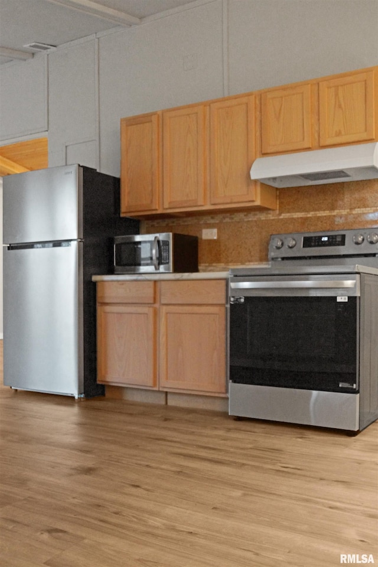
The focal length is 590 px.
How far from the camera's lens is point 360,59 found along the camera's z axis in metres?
3.74

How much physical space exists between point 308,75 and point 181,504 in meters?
3.01

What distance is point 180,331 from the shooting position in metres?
3.80

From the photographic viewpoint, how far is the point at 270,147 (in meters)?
3.74

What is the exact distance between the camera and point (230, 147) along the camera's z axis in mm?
3936

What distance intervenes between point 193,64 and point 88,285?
1.89 meters

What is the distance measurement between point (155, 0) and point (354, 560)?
418 cm

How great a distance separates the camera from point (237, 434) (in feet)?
10.0

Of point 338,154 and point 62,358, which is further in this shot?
point 62,358

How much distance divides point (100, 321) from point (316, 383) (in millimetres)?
1726

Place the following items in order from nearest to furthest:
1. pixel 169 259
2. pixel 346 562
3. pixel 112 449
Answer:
pixel 346 562 → pixel 112 449 → pixel 169 259

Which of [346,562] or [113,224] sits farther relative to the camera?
[113,224]

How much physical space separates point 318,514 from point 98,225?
9.47 feet

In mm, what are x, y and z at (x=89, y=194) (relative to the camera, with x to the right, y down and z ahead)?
(-721, -644, 4238)

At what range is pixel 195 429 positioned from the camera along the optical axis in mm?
3189

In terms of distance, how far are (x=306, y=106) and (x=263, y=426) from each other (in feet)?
6.36

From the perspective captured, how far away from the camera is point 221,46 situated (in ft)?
14.3

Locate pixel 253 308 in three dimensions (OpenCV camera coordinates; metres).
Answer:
(0.37, 0.14, 3.37)

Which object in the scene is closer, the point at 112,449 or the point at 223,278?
the point at 112,449

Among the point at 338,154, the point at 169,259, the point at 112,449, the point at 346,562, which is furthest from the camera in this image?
the point at 169,259

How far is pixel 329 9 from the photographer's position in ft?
12.7

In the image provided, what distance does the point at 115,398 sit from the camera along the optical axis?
4.24 m

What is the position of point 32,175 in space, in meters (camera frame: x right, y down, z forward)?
(-1.16, -0.80, 4.34)
